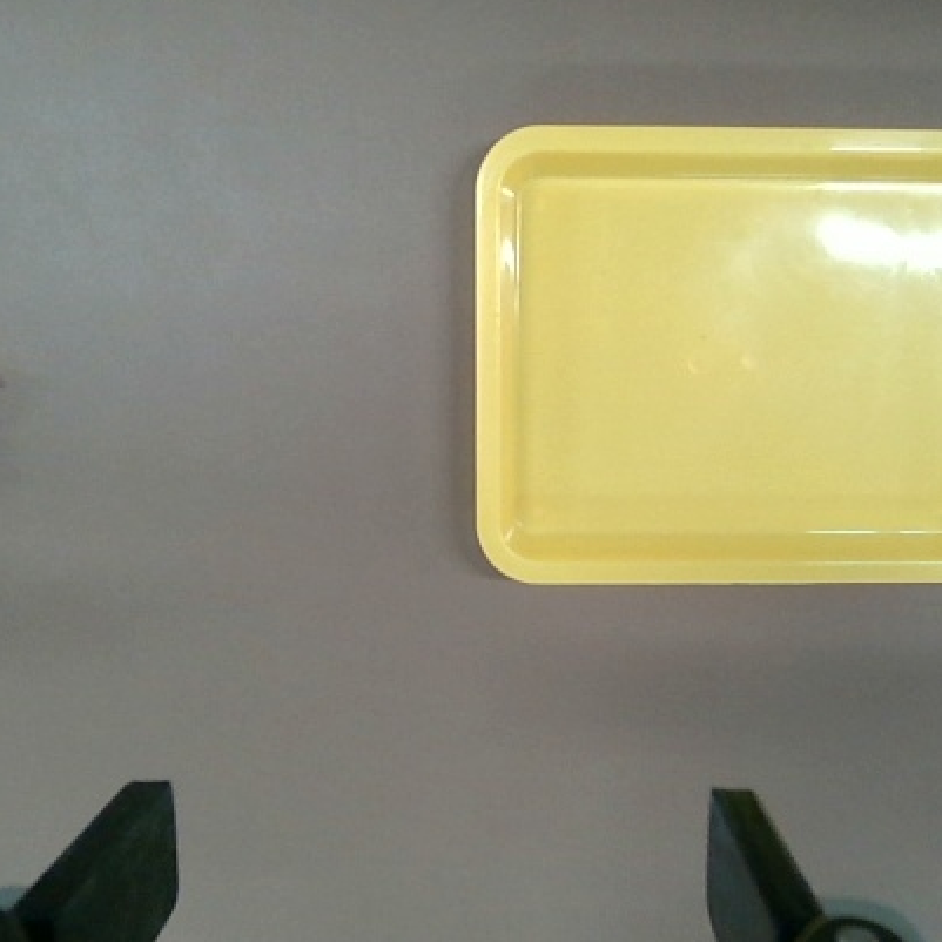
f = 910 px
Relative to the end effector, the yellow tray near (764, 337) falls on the right.
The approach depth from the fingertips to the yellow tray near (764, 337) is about 405 mm.
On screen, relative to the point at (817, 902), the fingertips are higher.
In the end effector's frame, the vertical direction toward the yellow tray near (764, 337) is up.
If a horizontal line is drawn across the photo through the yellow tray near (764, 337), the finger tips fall below it.
